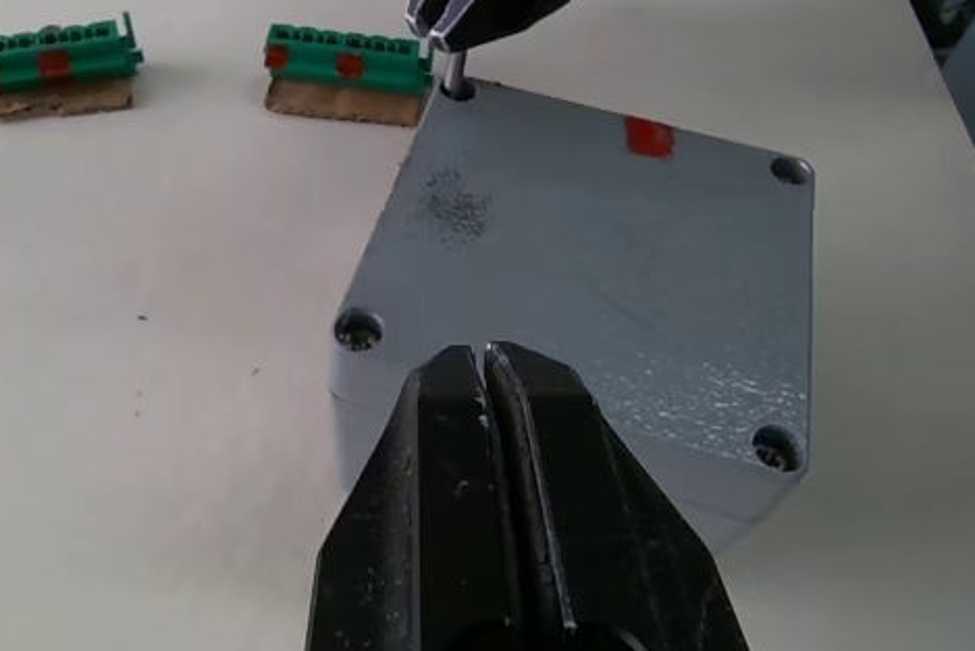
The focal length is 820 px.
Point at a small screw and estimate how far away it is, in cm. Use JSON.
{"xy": [448, 73], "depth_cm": 15.8}
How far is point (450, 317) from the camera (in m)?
0.130
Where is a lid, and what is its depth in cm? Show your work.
Location: (610, 256)
Edge pixels: (373, 235), (810, 350)
Size in the image = √((810 − 373)² + (350 − 235)²) = 452 px
Physical size ≈ 7.5 cm
Depth = focal length × physical size / size in the image = 820 × 7.5 / 452 = 13.6 cm
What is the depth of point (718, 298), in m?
0.139
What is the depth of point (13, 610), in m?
0.153
